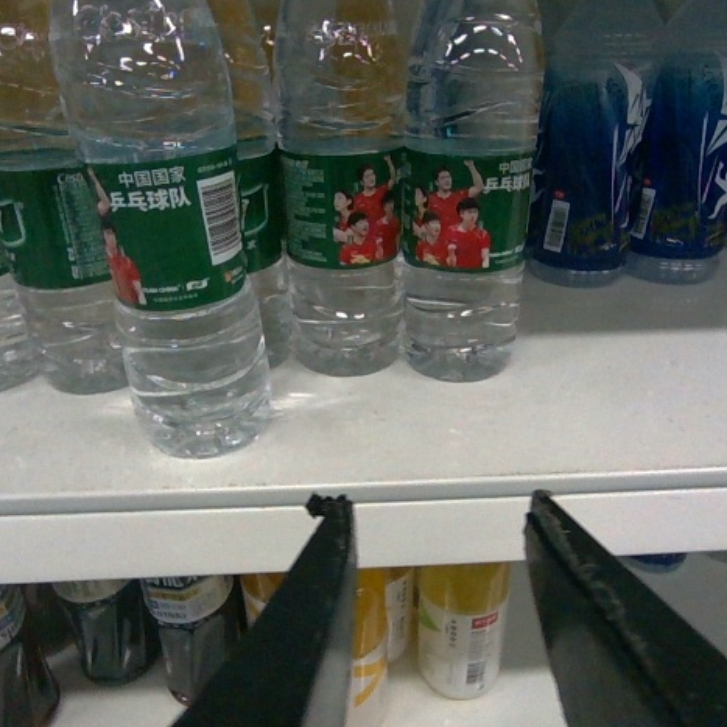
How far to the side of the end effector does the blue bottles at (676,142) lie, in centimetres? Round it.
19 cm right

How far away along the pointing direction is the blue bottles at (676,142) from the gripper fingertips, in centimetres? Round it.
Approximately 37 cm

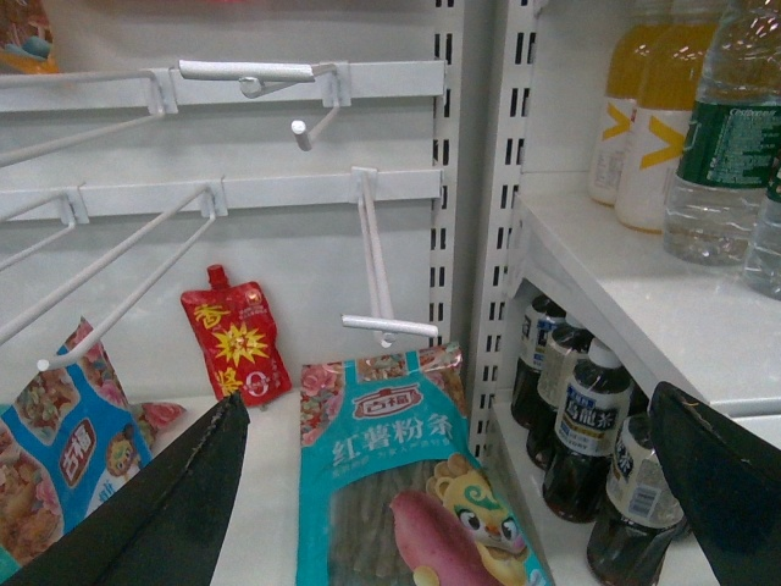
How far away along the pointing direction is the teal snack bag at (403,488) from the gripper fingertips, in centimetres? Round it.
Approximately 22 cm

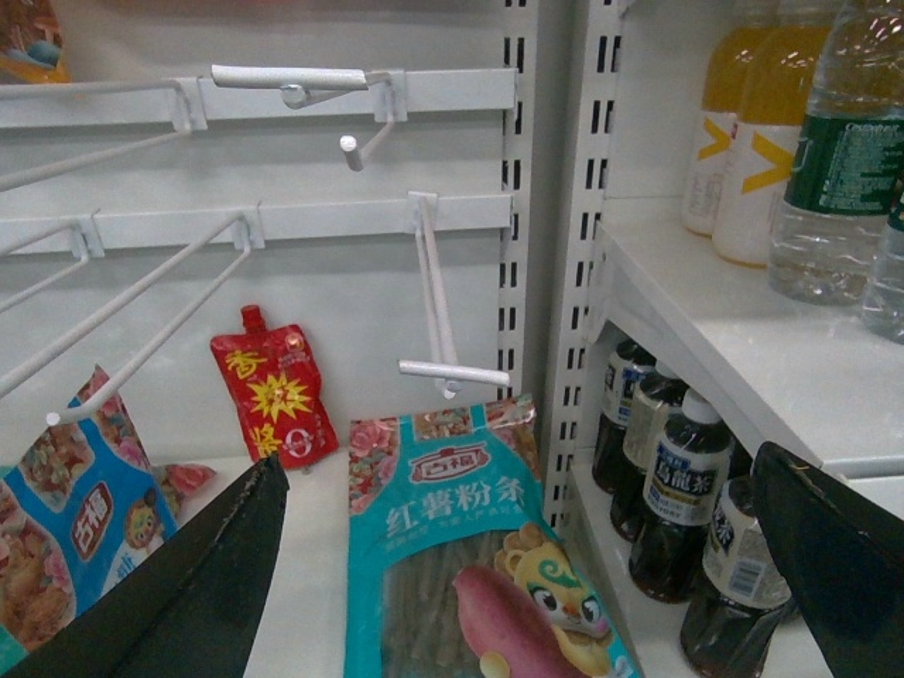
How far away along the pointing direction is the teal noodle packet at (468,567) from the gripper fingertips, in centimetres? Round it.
Approximately 22 cm

